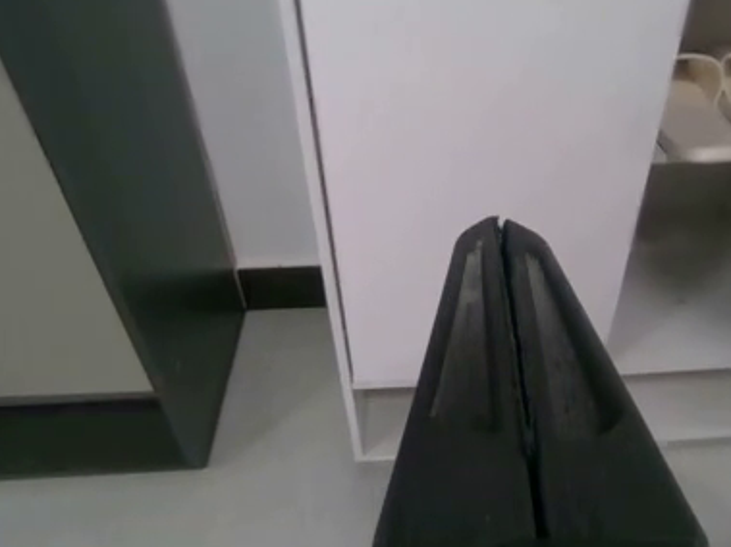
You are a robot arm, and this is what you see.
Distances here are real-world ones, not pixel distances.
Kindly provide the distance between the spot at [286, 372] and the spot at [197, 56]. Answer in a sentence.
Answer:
The real-world distance between the spot at [286, 372] and the spot at [197, 56] is approximately 15.4 in.
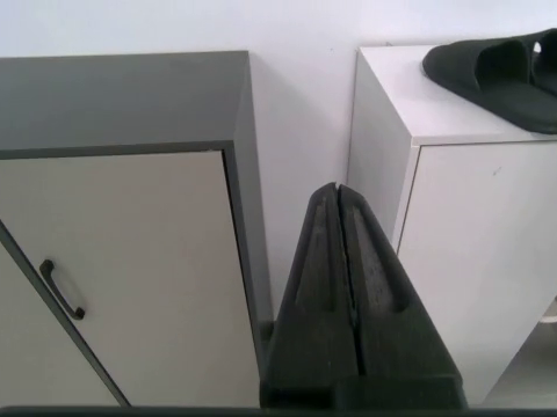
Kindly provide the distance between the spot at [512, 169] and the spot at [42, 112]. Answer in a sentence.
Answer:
The real-world distance between the spot at [512, 169] and the spot at [42, 112] is approximately 19.2 in.
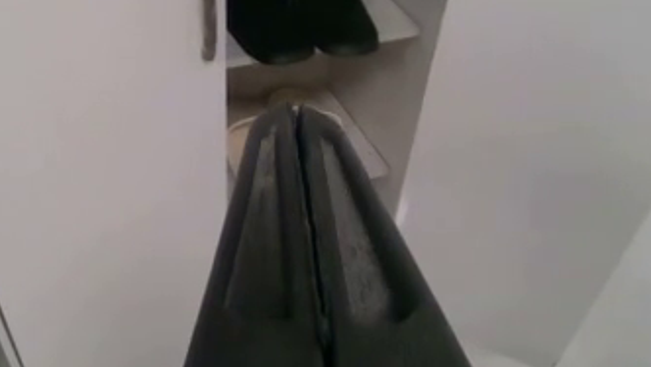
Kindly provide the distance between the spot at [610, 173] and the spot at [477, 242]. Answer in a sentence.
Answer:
The real-world distance between the spot at [610, 173] and the spot at [477, 242] is approximately 7.0 in.
